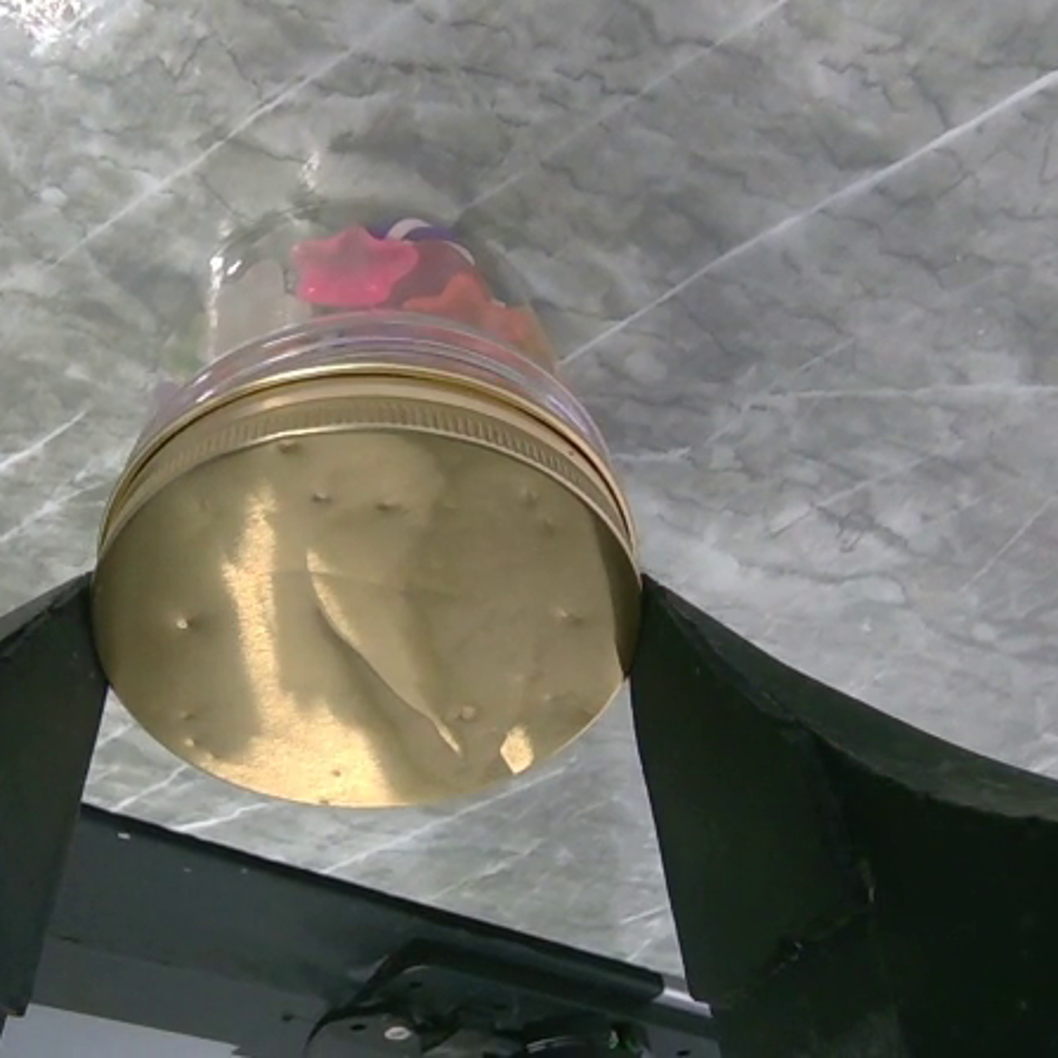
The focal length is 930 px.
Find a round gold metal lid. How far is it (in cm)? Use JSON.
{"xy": [369, 584], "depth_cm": 12.8}
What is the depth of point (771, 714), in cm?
9.1
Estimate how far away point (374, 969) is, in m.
0.353
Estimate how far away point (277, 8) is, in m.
0.153
